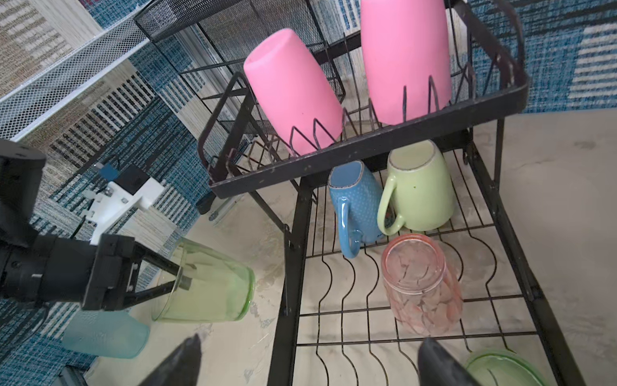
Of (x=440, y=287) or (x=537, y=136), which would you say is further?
(x=537, y=136)

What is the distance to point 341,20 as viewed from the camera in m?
0.532

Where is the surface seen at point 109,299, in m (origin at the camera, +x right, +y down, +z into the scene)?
(-0.190, 0.095, 0.250)

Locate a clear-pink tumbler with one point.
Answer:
(421, 287)

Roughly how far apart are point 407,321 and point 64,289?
351 mm

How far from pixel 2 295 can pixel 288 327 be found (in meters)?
0.286

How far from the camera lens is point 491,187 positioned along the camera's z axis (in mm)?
299

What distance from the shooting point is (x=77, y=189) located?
0.581 meters

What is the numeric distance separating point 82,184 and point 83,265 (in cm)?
44.3

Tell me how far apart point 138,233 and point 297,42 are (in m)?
0.643

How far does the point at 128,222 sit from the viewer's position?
662mm

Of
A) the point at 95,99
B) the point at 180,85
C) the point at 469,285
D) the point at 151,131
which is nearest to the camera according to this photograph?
the point at 469,285

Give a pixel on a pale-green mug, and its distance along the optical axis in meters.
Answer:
[421,192], 0.337 meters

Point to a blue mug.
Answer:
[354,204]

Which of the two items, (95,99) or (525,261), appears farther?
(95,99)

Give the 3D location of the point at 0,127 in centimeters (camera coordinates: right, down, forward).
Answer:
(-52.9, -10.4, 46.5)

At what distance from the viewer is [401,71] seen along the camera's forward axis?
9.31 inches

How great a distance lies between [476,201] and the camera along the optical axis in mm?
393

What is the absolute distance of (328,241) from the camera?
1.519 feet

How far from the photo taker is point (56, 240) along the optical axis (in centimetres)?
25.4
